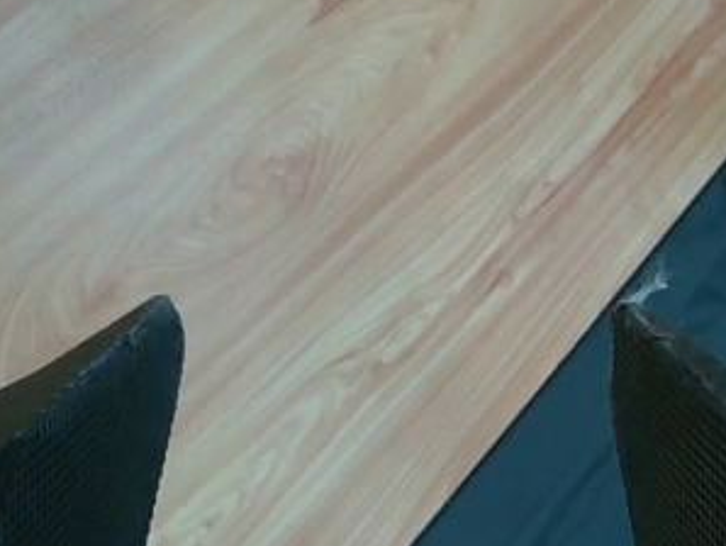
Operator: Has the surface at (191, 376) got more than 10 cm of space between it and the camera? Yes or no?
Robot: yes
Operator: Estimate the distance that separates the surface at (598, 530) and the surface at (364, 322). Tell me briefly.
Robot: About 18.1 cm, straight-line.
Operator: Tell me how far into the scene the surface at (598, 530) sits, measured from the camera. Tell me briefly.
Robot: The surface at (598, 530) sits about 46.9 cm away.
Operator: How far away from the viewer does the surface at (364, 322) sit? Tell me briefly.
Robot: Somewhere near 37.6 cm.
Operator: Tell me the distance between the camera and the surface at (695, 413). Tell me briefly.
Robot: Around 10.9 cm.
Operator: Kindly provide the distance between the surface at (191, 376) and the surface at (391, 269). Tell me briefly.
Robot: The distance is about 9.2 cm.
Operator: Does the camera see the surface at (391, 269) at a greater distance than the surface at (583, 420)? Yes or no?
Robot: no
